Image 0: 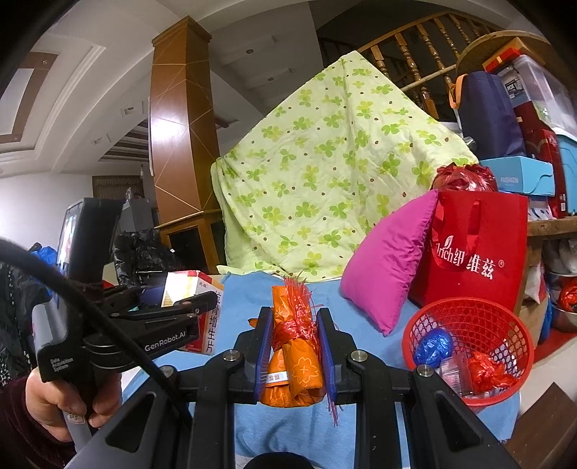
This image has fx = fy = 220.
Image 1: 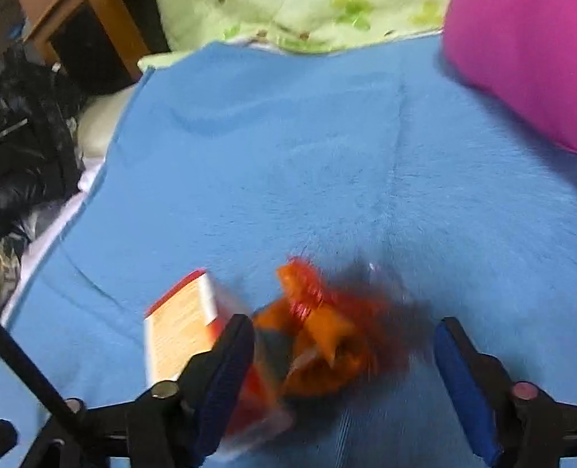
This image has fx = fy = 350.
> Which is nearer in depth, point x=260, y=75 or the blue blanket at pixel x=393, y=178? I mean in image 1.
the blue blanket at pixel x=393, y=178
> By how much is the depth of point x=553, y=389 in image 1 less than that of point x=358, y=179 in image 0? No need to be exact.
36 in
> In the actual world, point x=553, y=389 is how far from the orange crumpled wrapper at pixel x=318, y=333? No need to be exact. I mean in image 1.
4 in
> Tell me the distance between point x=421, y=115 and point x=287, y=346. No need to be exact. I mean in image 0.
42 in
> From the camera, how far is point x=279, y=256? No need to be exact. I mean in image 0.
46 in
